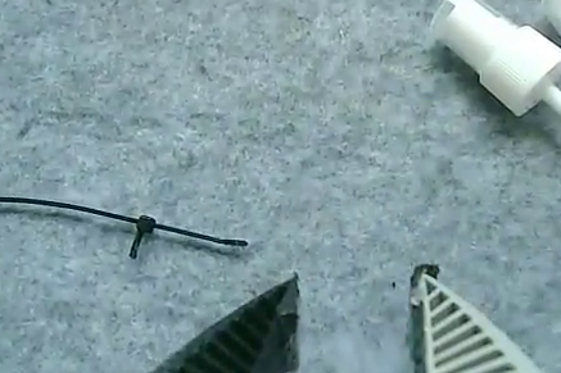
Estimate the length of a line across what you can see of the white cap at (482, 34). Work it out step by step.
Real size: about 4.3 cm
Opposite edges: (445, 2), (547, 89)
Apparent size = sqrt((547 - 445)^2 + (89 - 2)^2) = 134 px
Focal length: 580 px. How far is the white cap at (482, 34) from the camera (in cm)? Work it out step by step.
Distance = focal length * real size / apparent size = 580 * 4.3 / 134 = 18.6 cm
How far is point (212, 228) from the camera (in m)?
0.19
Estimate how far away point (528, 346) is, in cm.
16.8
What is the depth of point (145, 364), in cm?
17.9
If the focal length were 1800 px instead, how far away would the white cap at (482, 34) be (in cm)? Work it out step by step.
Distance = focal length * real size / apparent size = 1800 * 4.3 / 134 = 57.8 cm
